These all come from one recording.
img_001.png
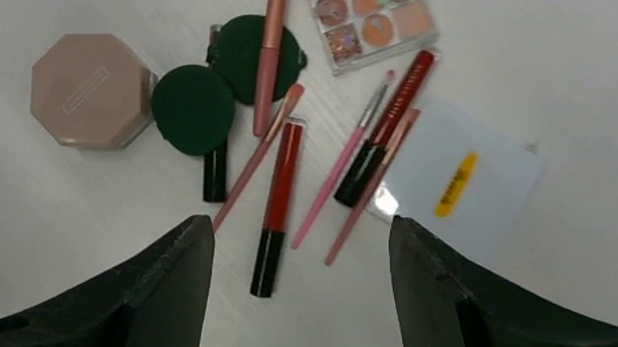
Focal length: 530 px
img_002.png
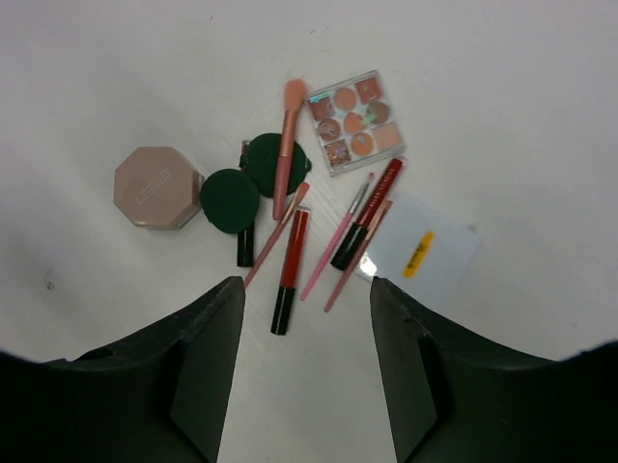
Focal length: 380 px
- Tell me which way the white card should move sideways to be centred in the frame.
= left
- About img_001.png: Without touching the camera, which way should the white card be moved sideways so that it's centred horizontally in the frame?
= left
